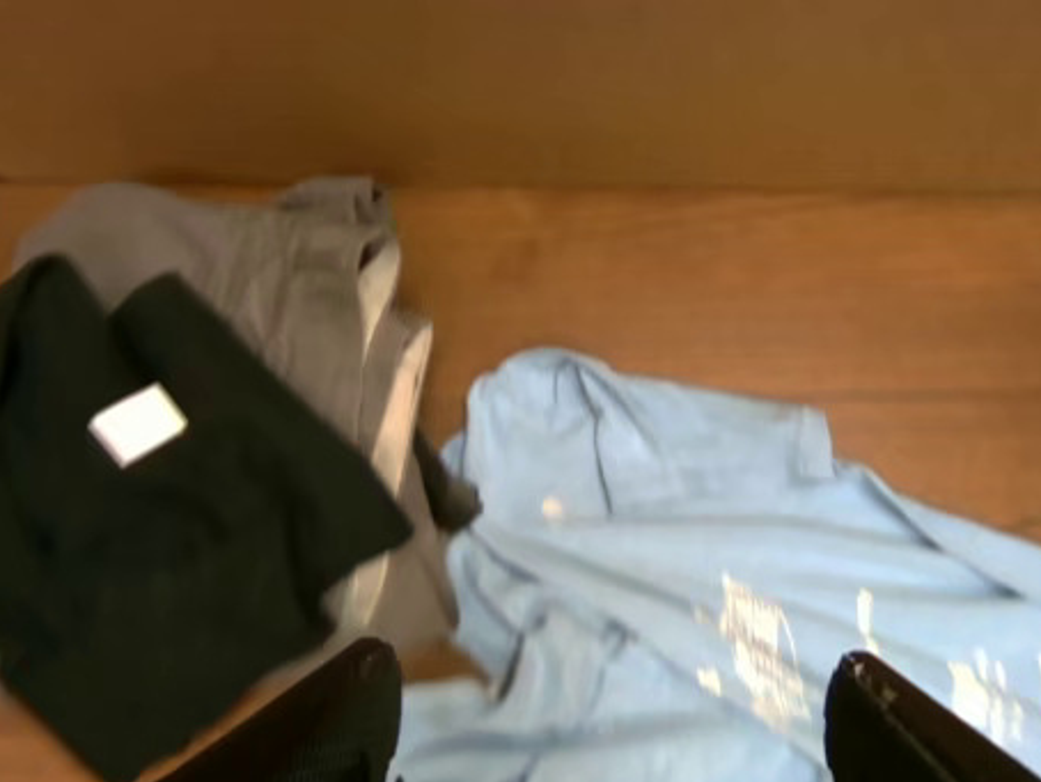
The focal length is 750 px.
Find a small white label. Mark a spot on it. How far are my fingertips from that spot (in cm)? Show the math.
Where the fingertips would meet: pixel (612, 678), depth ≈ 9.5 cm
Small white label: pixel (141, 423), depth ≈ 37.3 cm
Forward = object depth - fingertip depth = 37.3 - 9.5 = 27.8 cm
Right of the fingertips ≈ -24.1 cm
Down from the fingertips ≈ -2.9 cm
Distance = √(forward² + right² + down²) = √(27.8² + (-24.1)² + (-2.9)²) = 36.9 cm
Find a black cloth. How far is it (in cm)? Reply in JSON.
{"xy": [136, 576], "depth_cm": 36.3}
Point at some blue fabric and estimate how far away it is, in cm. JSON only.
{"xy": [686, 558], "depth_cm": 47.7}
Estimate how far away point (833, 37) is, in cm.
42.4
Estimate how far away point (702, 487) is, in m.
0.49
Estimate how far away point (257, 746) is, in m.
0.07
